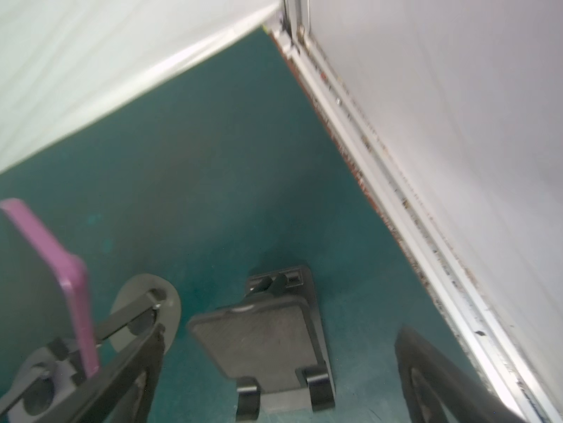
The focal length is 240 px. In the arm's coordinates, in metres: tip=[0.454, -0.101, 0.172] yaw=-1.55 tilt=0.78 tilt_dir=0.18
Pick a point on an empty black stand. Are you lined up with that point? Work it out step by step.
Empty black stand: at (259, 337)
Where the gripper would land if lowered vertically: (287, 324)
Offset right in the image ≈ -0.018 m
Offset up in the image ≈ -0.009 m
Image right, in the arm's axes = (cos(yaw), sin(yaw)) = (cos(-1.55), sin(-1.55)) = (0.021, -1.000)
Image up, in the arm's axes = (-sin(yaw), cos(yaw)) = (1.000, 0.021)
Move = offset right × image right + offset up × image up = -0.018 × (0.021, -1.000) + (-0.009) × (1.000, 0.021) = (-0.009, 0.018) m
Target = tip + move = (0.454, -0.101) + (-0.009, 0.018) = (0.445, -0.083) m
Distance to move = √((-0.009)² + 0.018²) = 0.02012 m
Lined up (within 0.02 m)? 0.02012 ≥ 0.02, so no
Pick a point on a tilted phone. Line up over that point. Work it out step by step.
Tilted phone: at (57, 263)
Where the gripper would land if lowered vertically: (287, 324)
Offset right in the image ≈ -0.107 m
Offset up in the image ≈ 0.029 m
Image right, in the arm's axes = (cos(yaw), sin(yaw)) = (cos(-1.55), sin(-1.55)) = (0.021, -1.000)
Image up, in the arm's axes = (-sin(yaw), cos(yaw)) = (1.000, 0.021)
Move = offset right × image right + offset up × image up = -0.107 × (0.021, -1.000) + 0.029 × (1.000, 0.021) = (0.027, 0.108) m
Target = tip + move = (0.454, -0.101) + (0.027, 0.108) = (0.481, 0.007) m
Distance to move = √(0.027² + 0.108²) = 0.111 m
Lined up before moving (within 0.02 m)? 0.111 ≥ 0.02, so no
